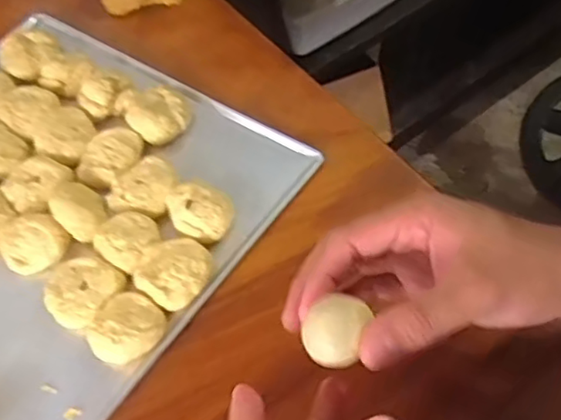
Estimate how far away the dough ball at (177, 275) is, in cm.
42.8
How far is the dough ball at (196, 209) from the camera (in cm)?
45.0
